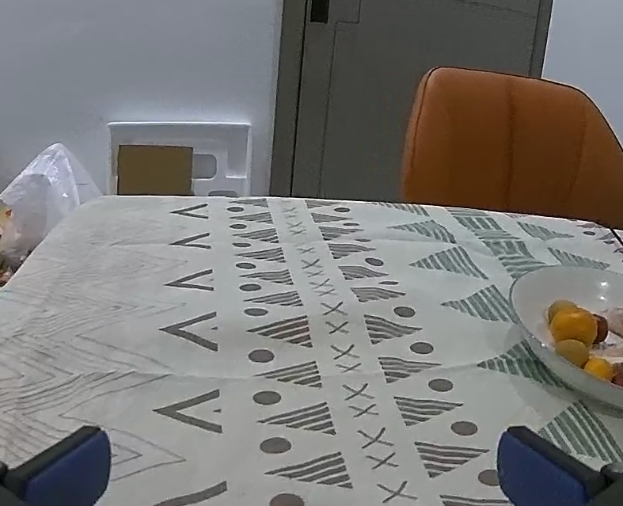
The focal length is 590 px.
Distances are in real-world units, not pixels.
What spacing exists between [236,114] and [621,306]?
1.499 meters

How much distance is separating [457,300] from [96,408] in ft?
1.039

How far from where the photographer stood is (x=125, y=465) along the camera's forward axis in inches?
11.92

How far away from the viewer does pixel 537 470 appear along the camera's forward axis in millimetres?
111

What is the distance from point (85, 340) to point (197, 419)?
11.8 cm

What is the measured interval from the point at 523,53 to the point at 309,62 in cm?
72.3

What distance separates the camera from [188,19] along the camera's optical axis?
5.491ft

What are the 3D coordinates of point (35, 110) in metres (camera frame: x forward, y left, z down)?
(1.724, 0.889, -0.472)

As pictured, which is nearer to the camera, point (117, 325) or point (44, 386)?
point (44, 386)

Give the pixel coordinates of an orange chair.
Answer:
(519, 151)

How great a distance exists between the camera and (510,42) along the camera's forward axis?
1798 mm

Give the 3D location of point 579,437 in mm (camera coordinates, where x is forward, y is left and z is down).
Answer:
(353, -181, 121)

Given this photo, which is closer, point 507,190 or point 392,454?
point 392,454

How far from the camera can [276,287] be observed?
19.75 inches

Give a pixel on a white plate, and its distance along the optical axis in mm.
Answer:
[531, 291], 481 mm

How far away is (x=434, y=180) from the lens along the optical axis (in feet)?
2.931

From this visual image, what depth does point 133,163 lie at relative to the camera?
177.8 centimetres

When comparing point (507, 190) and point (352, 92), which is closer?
point (507, 190)

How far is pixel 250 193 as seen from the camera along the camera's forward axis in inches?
74.45
